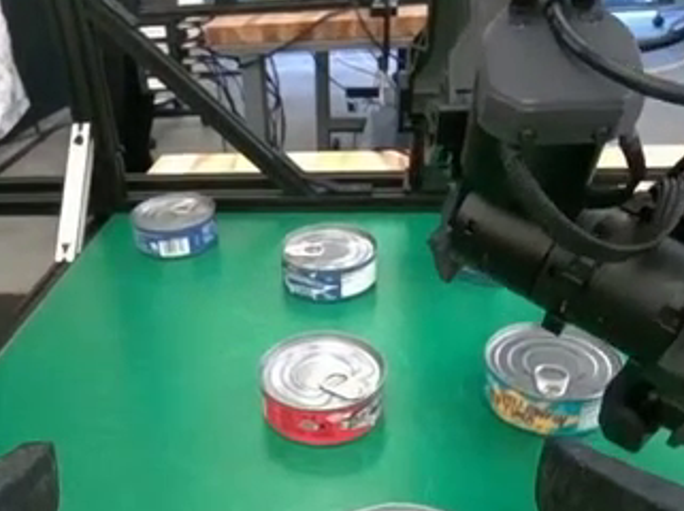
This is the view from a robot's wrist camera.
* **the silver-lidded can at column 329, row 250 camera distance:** 61.8 centimeters.
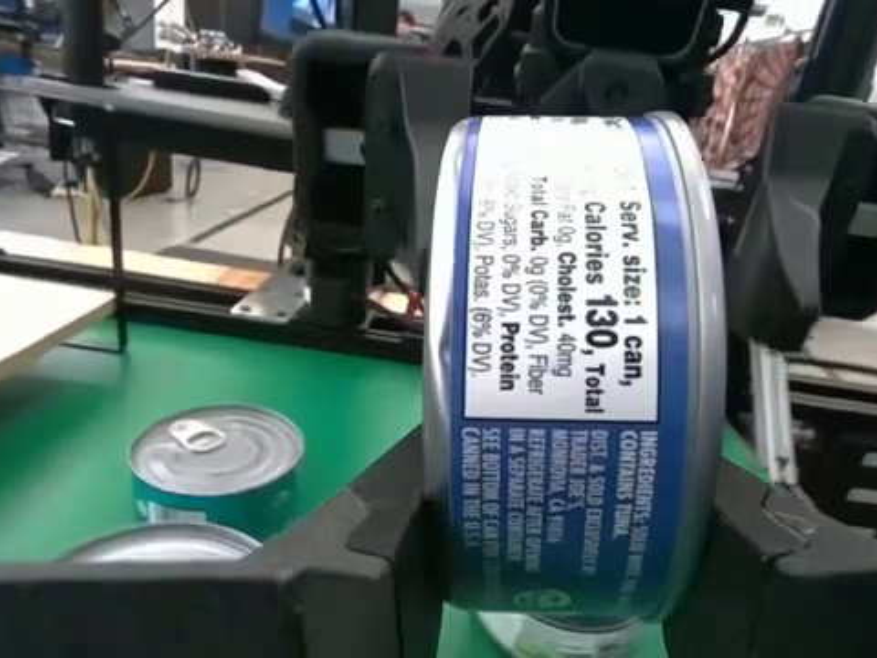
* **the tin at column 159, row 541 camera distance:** 20.7 centimeters.
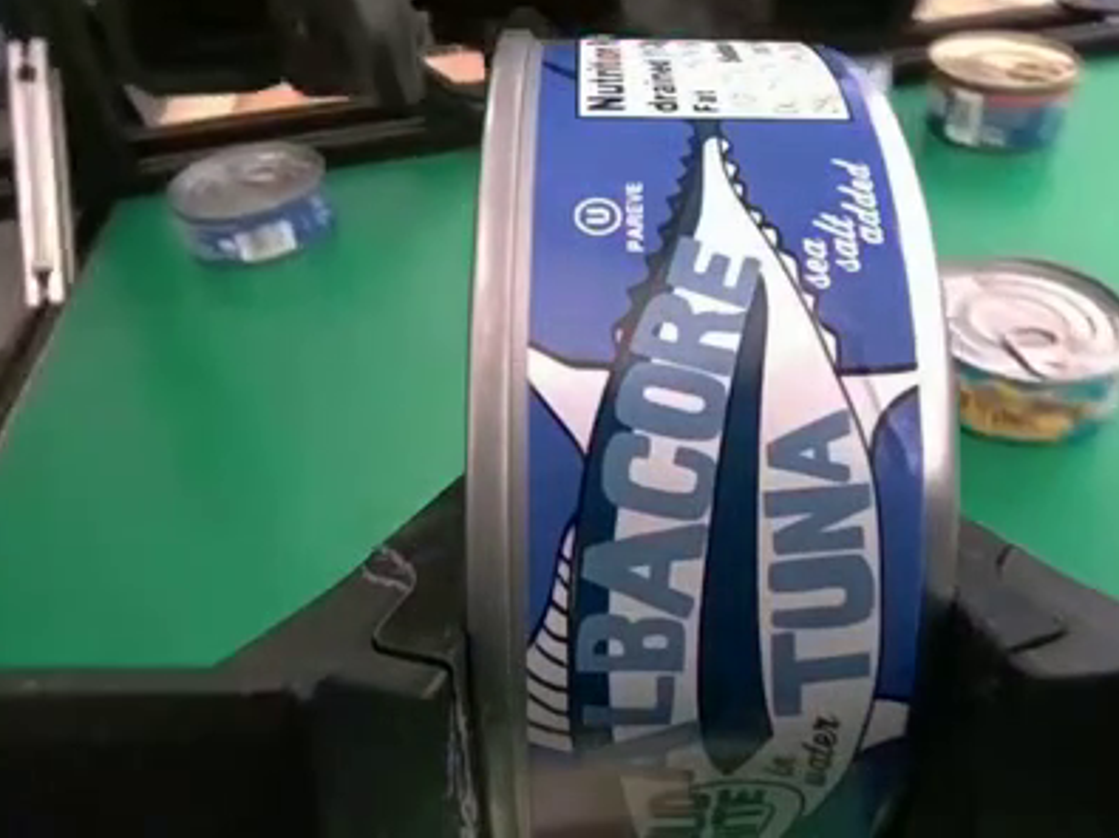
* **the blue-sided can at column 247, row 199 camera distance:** 50.0 centimeters.
